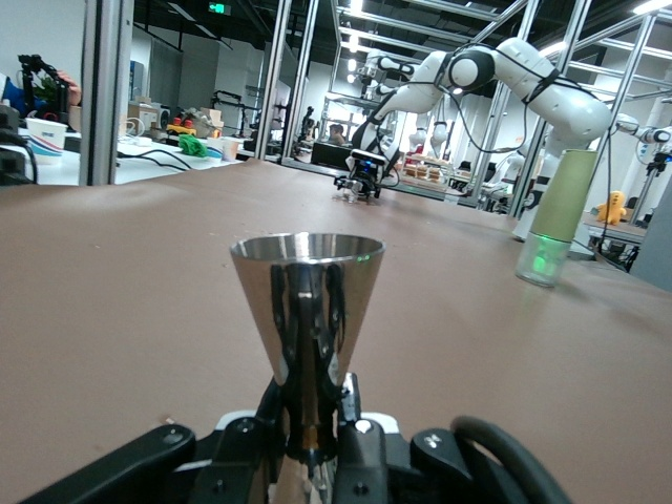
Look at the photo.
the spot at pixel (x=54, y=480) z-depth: 177 millimeters
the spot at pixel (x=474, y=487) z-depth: 92 millimeters
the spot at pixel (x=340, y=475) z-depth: 90 millimeters
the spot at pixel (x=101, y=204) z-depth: 598 millimeters
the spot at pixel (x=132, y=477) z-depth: 96 millimeters
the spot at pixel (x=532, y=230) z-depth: 730 millimeters
